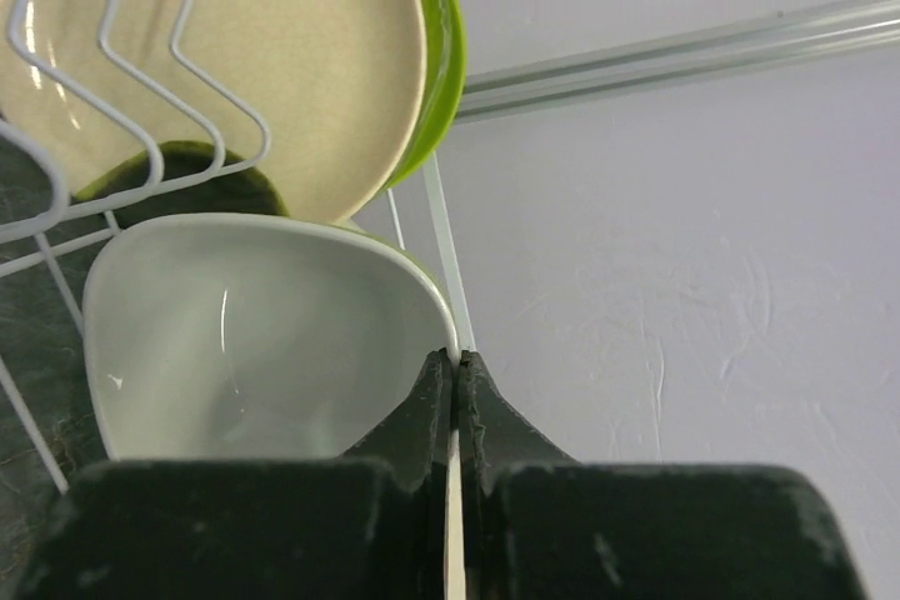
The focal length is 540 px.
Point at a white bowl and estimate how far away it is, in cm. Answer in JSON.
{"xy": [268, 321], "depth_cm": 16.8}
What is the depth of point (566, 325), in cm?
42.0
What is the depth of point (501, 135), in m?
0.49
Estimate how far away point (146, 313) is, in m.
0.15
